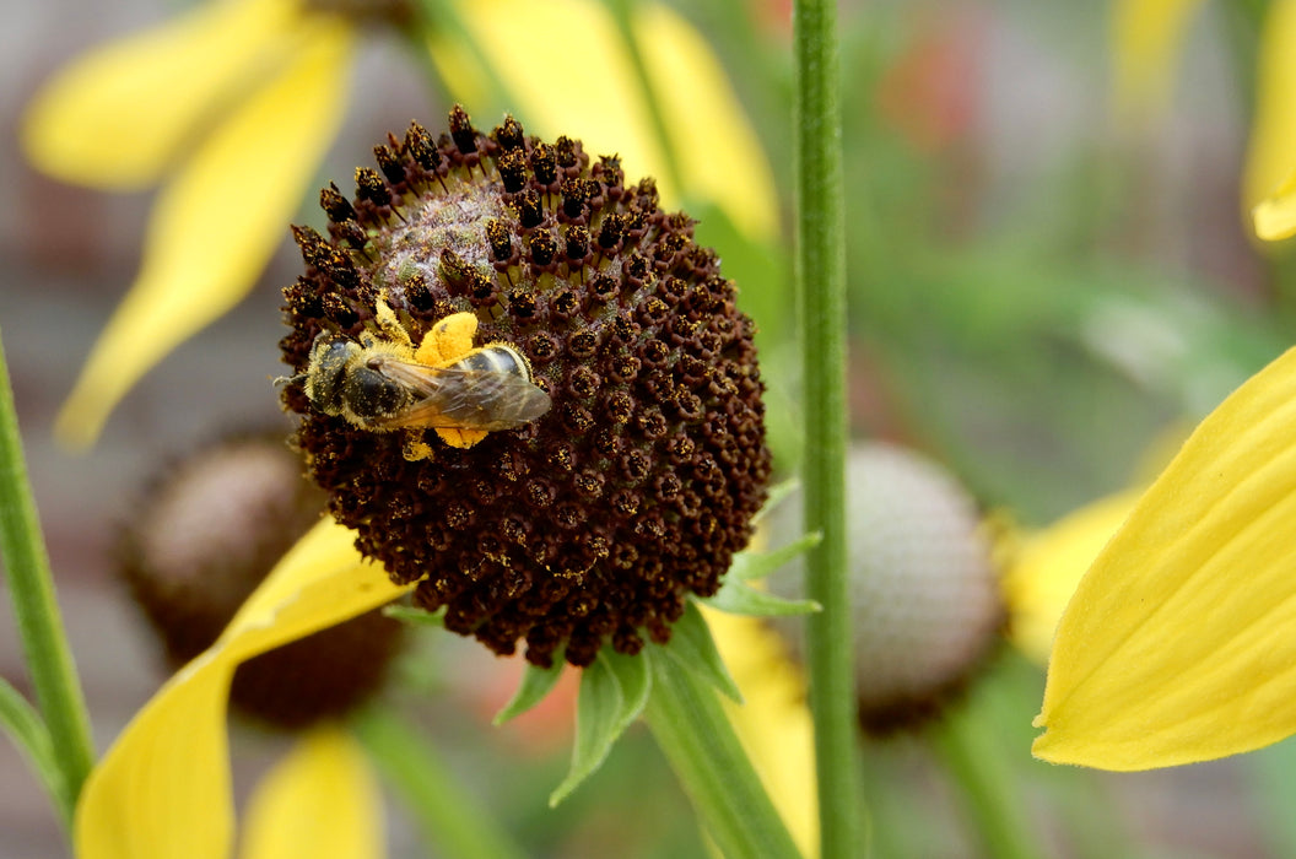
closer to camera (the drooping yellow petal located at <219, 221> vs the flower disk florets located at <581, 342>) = the flower disk florets
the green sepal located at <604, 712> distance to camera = 8 cm
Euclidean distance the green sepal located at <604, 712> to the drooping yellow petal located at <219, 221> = 6 cm
